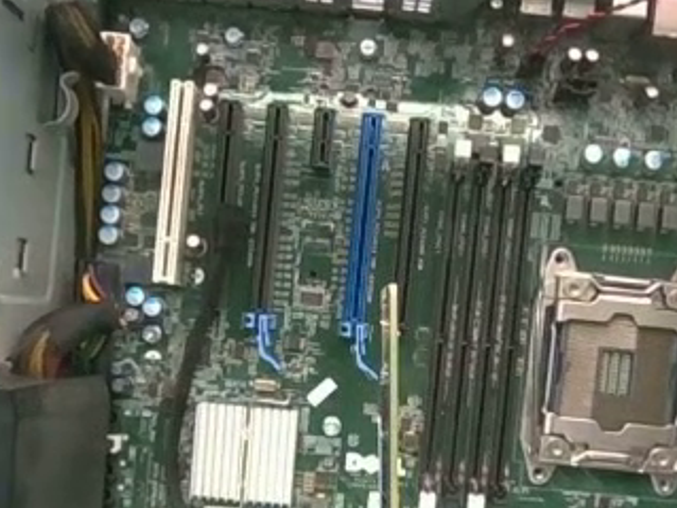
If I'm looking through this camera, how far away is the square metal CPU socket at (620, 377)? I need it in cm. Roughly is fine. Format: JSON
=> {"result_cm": 36}
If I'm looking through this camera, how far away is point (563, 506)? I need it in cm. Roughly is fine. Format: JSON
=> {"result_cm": 36}
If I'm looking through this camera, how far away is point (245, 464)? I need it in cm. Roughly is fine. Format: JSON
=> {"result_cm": 36}
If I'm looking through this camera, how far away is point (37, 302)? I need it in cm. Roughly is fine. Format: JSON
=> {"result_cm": 33}
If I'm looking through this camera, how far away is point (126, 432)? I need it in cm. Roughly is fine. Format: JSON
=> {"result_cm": 36}
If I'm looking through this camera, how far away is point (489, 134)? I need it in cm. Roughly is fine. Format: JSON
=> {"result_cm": 37}
